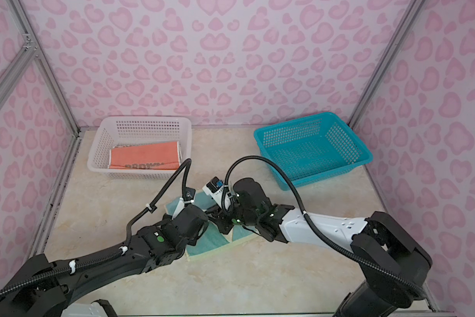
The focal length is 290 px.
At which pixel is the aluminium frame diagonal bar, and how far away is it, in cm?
(27, 51), 90.8 cm
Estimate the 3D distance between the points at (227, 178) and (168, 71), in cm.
50.9
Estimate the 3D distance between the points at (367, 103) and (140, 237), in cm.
103.2
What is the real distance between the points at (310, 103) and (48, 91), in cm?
101.9
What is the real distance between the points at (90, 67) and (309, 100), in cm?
85.4
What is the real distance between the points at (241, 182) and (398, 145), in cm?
64.3
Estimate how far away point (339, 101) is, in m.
1.176
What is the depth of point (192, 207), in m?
0.666
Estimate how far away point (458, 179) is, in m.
0.777
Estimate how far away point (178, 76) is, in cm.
108.2
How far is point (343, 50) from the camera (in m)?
0.999
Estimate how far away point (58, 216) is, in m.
0.993
